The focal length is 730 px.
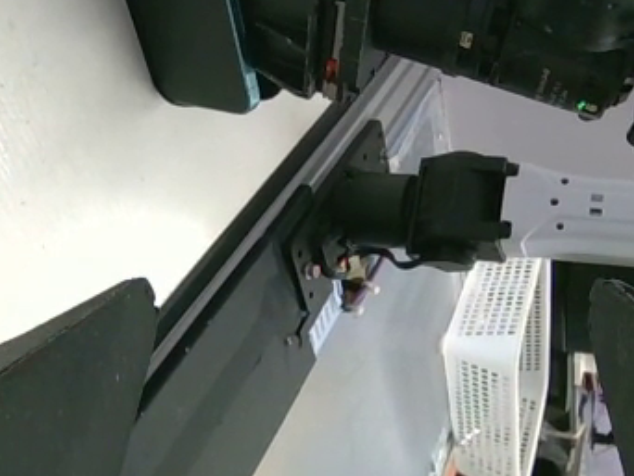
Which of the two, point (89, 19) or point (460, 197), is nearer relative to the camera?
point (89, 19)

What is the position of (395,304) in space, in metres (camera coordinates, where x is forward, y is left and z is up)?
(0.763, -0.084, -0.069)

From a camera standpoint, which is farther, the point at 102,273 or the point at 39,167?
the point at 102,273

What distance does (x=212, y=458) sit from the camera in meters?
0.469

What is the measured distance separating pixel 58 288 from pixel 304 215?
0.235 metres

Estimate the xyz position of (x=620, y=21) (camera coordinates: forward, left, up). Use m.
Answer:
(0.246, -0.107, 0.077)

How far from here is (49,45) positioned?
32.8cm

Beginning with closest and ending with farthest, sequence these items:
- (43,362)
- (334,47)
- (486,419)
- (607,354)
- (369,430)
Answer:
1. (43,362)
2. (607,354)
3. (334,47)
4. (369,430)
5. (486,419)

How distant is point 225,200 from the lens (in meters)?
0.468

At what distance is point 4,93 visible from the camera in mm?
311

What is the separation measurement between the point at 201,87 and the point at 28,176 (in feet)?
0.317

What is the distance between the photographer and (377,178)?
59.0cm

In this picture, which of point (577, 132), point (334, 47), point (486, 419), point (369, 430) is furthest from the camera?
point (486, 419)

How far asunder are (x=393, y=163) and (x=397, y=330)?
18.0 centimetres

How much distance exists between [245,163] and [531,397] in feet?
2.697

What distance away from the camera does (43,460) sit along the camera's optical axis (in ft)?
0.343

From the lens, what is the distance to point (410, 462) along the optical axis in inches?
33.68

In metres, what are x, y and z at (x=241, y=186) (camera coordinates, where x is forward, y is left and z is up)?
(0.485, 0.048, 0.034)

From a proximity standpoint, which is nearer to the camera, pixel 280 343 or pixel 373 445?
pixel 280 343

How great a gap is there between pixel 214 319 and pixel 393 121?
33.4 centimetres

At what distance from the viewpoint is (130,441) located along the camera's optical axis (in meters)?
0.400

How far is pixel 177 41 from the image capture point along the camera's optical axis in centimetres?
36.5

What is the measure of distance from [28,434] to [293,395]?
0.473 meters
